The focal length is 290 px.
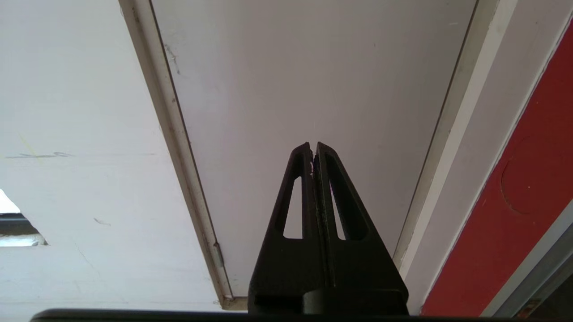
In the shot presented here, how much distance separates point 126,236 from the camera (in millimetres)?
778

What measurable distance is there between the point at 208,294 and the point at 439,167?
0.804m

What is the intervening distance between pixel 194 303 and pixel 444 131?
94.1 centimetres

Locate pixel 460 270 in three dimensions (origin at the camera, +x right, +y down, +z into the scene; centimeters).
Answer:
(43.6, 26.5, 73.2)

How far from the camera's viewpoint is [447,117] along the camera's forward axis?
58.3 centimetres

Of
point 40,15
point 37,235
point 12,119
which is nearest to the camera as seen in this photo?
point 40,15

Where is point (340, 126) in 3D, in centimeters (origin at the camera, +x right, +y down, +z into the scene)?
(10.7, -8.0, 59.7)

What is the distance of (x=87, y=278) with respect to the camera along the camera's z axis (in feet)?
3.011

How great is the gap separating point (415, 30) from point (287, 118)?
10.69 inches

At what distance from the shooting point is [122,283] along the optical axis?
36.49 inches

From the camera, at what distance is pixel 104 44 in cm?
47.0

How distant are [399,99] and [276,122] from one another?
0.800 ft

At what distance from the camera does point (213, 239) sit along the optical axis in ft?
2.698

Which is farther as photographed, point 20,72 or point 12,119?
point 12,119

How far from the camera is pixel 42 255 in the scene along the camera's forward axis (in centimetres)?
84.4

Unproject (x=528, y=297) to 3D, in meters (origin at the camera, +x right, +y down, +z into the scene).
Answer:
(0.475, 0.261, 0.571)

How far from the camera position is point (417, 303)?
0.957 m

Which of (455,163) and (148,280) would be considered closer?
(455,163)

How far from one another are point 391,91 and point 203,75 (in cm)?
35.1

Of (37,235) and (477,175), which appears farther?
(37,235)

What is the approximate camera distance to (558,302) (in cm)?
58.8

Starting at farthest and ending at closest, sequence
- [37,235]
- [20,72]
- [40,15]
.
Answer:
[37,235]
[20,72]
[40,15]

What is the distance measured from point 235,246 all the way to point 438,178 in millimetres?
567
